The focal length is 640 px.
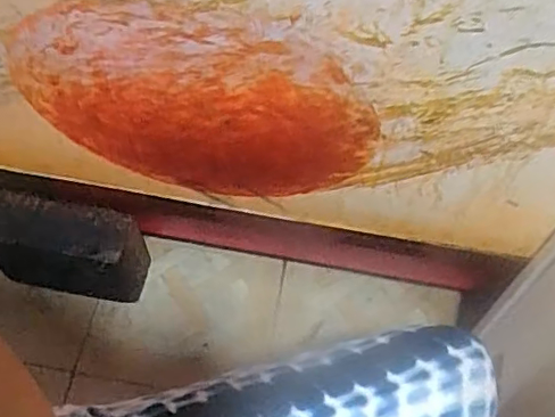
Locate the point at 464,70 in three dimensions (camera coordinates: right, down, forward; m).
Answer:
(0.143, -0.106, 0.490)

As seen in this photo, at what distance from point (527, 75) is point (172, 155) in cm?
36.3

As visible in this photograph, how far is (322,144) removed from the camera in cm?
60.8

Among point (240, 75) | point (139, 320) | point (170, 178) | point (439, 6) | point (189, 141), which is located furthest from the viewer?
point (139, 320)

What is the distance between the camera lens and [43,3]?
52.3cm

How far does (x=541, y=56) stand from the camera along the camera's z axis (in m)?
0.463

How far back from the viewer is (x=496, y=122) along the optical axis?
1.752 ft

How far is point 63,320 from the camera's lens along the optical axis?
109.0cm

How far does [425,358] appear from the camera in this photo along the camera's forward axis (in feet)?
1.646

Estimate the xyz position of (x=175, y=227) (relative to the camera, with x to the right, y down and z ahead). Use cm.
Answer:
(-16.9, 3.1, 105.5)

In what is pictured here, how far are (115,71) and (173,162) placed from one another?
0.469 feet

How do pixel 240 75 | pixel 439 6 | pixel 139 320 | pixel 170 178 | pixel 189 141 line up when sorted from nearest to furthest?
pixel 439 6 → pixel 240 75 → pixel 189 141 → pixel 170 178 → pixel 139 320

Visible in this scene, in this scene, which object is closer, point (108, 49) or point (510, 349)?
point (108, 49)

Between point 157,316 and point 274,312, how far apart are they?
0.204 meters

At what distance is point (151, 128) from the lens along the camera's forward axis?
646mm

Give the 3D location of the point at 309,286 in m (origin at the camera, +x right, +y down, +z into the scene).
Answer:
(0.058, 0.140, 1.145)

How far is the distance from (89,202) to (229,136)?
0.449 meters

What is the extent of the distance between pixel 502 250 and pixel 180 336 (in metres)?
0.591

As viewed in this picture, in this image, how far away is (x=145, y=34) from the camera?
52.6cm

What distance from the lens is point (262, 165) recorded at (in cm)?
66.4

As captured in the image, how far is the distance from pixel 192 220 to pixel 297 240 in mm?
172

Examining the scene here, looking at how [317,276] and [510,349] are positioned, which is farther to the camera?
[317,276]

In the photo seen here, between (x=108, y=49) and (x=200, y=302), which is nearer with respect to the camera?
(x=108, y=49)
